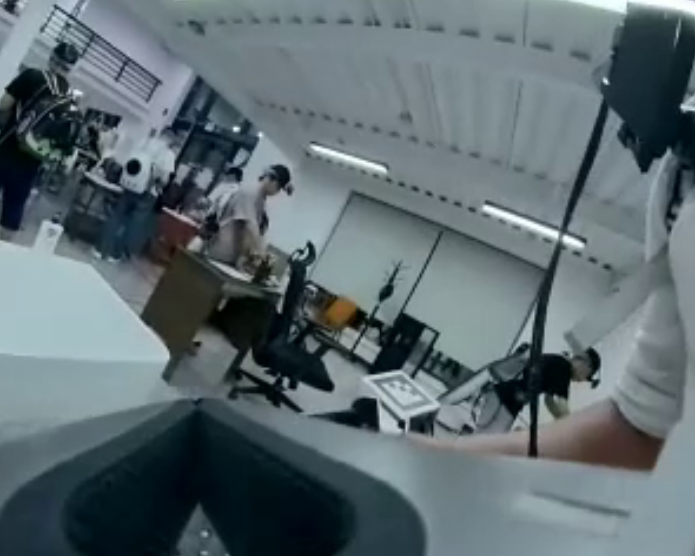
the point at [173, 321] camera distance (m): 2.0
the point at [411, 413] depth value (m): 0.4
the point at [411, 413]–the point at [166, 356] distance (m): 0.9
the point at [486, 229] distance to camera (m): 5.3
